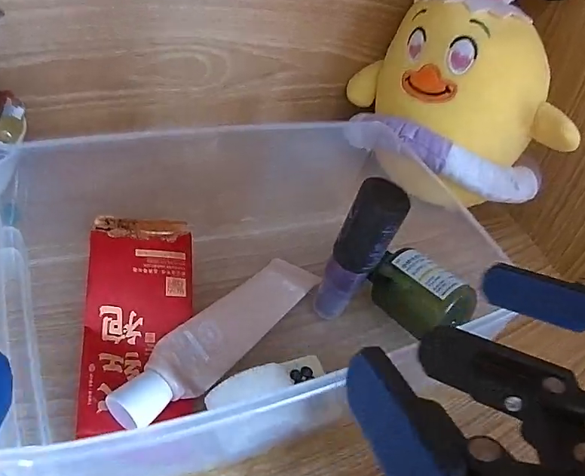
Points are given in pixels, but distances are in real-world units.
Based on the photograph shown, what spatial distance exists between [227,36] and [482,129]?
206 mm

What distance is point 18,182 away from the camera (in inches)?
8.30

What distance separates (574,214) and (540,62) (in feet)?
0.455

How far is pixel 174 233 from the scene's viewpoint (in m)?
0.246

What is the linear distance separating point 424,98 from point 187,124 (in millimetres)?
194

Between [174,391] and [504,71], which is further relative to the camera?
[504,71]

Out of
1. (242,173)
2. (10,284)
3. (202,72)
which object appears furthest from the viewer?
(202,72)

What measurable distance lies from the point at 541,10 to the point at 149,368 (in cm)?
42.6

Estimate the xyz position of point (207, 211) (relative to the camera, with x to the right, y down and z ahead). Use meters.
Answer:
(-0.054, -0.017, 0.292)

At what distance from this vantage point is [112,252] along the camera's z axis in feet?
0.743

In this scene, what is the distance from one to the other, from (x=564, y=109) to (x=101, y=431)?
0.424 meters

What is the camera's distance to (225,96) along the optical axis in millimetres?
373

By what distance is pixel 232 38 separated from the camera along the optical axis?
1.114ft

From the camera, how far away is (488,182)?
0.306 meters

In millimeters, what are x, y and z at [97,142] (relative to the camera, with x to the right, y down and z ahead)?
(-99, -50, 219)

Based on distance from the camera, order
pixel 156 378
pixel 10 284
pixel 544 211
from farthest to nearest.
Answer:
pixel 544 211 > pixel 10 284 > pixel 156 378

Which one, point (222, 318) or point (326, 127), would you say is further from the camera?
point (326, 127)

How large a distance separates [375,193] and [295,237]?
4.40 inches

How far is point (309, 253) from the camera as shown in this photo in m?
0.312

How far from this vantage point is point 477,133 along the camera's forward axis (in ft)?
1.032

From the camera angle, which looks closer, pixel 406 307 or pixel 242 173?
pixel 406 307

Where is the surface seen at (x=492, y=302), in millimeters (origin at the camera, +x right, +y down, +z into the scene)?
(92, 28, 195)

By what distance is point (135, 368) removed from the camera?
8.06 inches
